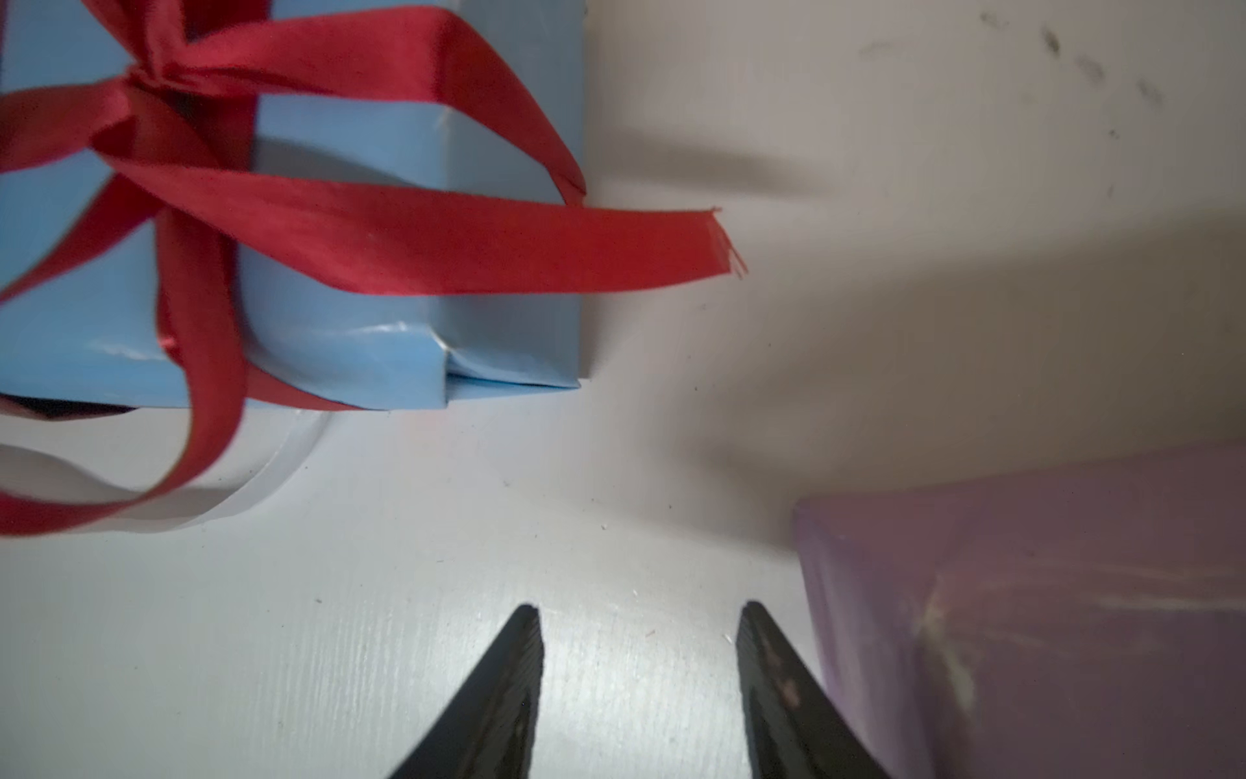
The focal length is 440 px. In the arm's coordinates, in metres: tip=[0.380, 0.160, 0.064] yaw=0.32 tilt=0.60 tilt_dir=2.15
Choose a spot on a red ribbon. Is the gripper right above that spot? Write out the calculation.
Red ribbon: pixel (439, 241)
Spot straight below the gripper: (663, 559)
Error right in the image ≈ -0.035 m
Error up in the image ≈ 0.074 m
Image right, in the arm's axes = (cos(yaw), sin(yaw)) = (cos(0.32), sin(0.32)) = (0.949, 0.315)
Image up, in the arm's axes = (-sin(yaw), cos(yaw)) = (-0.315, 0.949)
Move = error right * image right + error up * image up = -0.035 * (0.949, 0.315) + 0.074 * (-0.315, 0.949) = (-0.057, 0.059) m
Goal = tip + move = (0.380, 0.160) + (-0.057, 0.059) = (0.323, 0.219) m
Distance to move = sqrt((-0.057)^2 + 0.059^2) = 0.082 m
Lined up (within 0.02 m)? 0.082 >= 0.02, so no
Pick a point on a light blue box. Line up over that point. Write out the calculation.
Light blue box: pixel (369, 341)
Spot straight below the gripper: (663, 559)
Error right in the image ≈ -0.051 m
Error up in the image ≈ 0.056 m
Image right, in the arm's axes = (cos(yaw), sin(yaw)) = (cos(0.32), sin(0.32)) = (0.949, 0.315)
Image up, in the arm's axes = (-sin(yaw), cos(yaw)) = (-0.315, 0.949)
Move = error right * image right + error up * image up = -0.051 * (0.949, 0.315) + 0.056 * (-0.315, 0.949) = (-0.066, 0.037) m
Goal = tip + move = (0.380, 0.160) + (-0.066, 0.037) = (0.314, 0.197) m
Distance to move = sqrt((-0.066)^2 + 0.037^2) = 0.076 m
Already lined up (within 0.02 m)? 0.076 >= 0.02, so no
